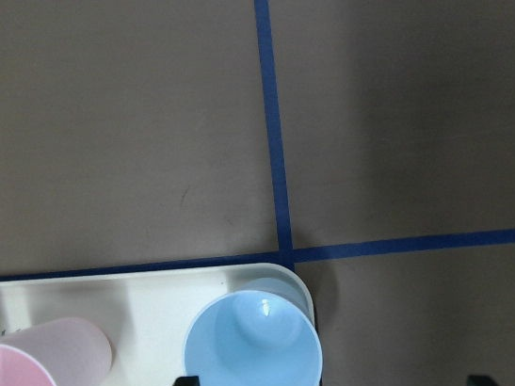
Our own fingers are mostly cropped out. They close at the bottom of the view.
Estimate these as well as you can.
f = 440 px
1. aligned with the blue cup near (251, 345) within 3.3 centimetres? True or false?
False.
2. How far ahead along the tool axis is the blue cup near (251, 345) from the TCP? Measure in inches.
Around 4.8 inches to go.
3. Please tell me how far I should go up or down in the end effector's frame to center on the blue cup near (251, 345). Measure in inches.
You'd move 1.3 inches down.
